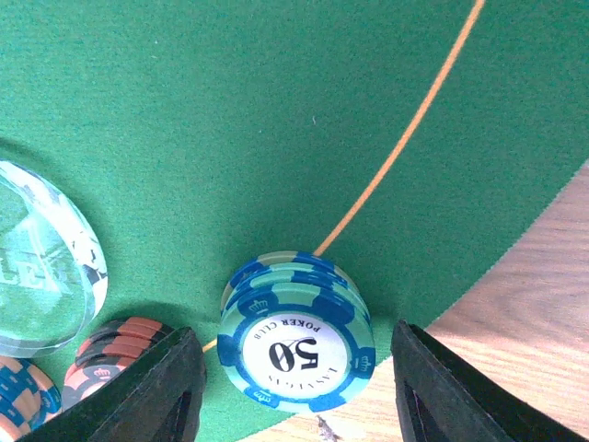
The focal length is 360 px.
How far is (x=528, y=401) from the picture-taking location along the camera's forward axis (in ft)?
0.351

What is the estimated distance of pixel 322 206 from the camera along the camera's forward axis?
0.291 ft

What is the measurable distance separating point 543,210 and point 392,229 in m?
0.034

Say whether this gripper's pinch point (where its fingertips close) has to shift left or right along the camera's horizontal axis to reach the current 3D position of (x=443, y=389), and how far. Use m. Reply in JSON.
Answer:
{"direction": "right", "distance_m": 0.027}

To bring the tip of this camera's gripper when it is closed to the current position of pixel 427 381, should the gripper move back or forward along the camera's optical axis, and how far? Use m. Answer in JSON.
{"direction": "back", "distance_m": 0.022}

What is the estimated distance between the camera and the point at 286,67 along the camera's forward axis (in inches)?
3.04

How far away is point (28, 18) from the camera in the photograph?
0.079m

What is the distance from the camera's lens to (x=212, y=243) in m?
0.096

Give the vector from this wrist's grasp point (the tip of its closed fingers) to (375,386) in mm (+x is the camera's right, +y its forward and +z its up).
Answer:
(24, 16, -18)

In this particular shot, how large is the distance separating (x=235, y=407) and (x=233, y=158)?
0.084 metres

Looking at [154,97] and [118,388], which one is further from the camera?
[154,97]

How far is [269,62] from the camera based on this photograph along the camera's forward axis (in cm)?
7.7

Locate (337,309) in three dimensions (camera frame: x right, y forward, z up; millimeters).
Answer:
(10, 84, -20)

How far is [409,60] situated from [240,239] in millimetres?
58

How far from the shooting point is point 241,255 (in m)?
0.096

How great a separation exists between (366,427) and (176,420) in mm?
68

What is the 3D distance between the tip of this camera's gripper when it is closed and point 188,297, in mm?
35

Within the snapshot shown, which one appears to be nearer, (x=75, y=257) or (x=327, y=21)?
(x=327, y=21)

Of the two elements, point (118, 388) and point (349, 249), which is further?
point (349, 249)

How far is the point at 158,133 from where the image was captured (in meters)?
0.086

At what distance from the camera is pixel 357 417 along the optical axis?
118 millimetres

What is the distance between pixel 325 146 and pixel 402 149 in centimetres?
1.7

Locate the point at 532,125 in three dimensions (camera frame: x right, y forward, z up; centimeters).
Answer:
(5.1, 7.6, 2.1)

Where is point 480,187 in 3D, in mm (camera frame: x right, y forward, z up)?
(43, 82, 8)
